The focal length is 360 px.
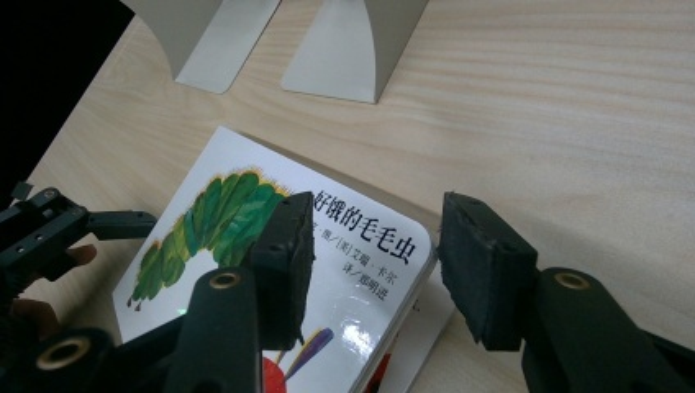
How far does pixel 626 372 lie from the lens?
1.88 inches

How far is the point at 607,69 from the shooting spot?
14.0 centimetres

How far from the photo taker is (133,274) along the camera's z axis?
0.231 m

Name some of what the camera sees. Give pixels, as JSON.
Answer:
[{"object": "cover", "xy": [230, 221]}]

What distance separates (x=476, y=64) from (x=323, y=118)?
0.087 m

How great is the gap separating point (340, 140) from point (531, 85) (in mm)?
96

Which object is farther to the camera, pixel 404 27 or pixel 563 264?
pixel 404 27

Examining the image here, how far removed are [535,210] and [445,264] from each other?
0.059 metres

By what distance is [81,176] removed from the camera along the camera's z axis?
13.77 inches

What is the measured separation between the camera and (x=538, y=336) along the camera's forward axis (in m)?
0.065

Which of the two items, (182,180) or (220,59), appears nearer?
(182,180)

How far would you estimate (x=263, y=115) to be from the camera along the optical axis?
24.0 cm

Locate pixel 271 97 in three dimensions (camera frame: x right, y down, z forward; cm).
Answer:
(-5.1, -6.8, 24.2)

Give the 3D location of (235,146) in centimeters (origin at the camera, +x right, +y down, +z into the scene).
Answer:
(-7.0, -3.2, 22.4)

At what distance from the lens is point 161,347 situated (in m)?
0.063

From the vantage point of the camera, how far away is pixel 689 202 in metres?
0.114

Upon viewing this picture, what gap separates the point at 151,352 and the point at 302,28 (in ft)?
0.787

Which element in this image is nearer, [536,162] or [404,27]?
[536,162]
